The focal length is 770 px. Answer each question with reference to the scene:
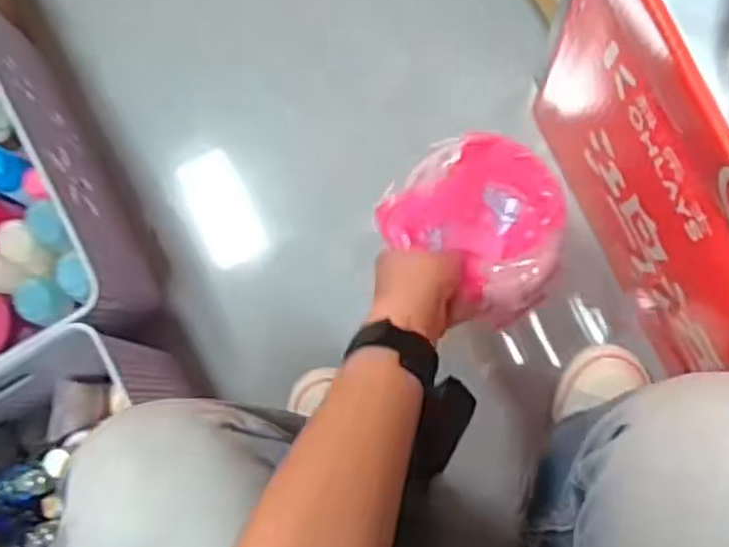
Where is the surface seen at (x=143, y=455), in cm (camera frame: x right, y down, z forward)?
(-11.4, 9.4, 40.1)

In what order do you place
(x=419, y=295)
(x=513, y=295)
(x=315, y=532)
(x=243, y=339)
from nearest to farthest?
(x=315, y=532)
(x=419, y=295)
(x=513, y=295)
(x=243, y=339)

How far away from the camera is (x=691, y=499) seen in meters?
0.35

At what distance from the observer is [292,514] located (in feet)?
1.21

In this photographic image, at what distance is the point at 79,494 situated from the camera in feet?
1.34

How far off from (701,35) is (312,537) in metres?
0.39

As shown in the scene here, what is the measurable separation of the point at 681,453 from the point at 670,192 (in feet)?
0.84

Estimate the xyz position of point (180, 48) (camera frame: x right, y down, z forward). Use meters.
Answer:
(-0.215, -0.263, 0.902)

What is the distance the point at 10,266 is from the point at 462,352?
0.45 metres

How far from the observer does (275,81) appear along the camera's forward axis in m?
0.91

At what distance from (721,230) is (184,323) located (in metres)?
0.59

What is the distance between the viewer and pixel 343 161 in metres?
0.90

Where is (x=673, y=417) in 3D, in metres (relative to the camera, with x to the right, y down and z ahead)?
(0.149, 0.069, 0.372)

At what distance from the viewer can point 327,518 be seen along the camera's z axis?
37.0 cm

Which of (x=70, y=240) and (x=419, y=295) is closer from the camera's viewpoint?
(x=419, y=295)

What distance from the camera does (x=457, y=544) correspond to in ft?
2.27

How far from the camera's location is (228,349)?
875 millimetres

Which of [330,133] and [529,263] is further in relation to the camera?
[330,133]

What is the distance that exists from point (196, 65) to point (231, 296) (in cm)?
27.4

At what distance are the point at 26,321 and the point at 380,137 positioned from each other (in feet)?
1.40

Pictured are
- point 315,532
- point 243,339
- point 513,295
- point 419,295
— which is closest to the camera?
point 315,532

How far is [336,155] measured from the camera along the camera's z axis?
90.0cm

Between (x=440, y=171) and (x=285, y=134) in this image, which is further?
(x=285, y=134)
